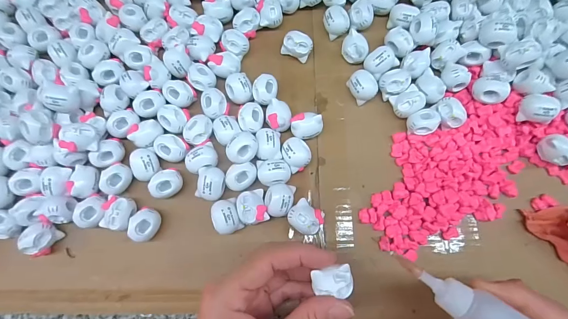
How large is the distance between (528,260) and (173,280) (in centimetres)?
27.6

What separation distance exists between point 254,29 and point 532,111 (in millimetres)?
235

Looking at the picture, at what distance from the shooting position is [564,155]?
0.767ft

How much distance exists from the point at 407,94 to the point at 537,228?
143 millimetres

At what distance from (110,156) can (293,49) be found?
176 mm

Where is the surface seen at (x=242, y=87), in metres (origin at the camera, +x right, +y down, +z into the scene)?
(-0.035, -0.060, 0.258)

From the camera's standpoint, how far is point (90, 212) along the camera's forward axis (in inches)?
9.33

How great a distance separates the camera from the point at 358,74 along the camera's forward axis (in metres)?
0.256

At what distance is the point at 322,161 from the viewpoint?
25.9 cm

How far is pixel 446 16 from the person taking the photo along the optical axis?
0.910 feet

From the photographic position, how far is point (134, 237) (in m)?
0.231

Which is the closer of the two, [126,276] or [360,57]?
[126,276]

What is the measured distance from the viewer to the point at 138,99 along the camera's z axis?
0.255 m

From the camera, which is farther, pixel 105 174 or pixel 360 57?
pixel 360 57

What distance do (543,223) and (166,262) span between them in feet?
0.951

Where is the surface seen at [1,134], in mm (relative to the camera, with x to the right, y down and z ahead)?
(-227, -20, 249)

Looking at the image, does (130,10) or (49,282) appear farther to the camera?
(130,10)

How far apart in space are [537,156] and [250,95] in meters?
0.240

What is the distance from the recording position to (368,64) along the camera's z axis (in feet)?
0.866

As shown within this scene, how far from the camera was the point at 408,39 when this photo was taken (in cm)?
26.5

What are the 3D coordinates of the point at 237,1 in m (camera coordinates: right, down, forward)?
(-0.041, -0.139, 0.275)
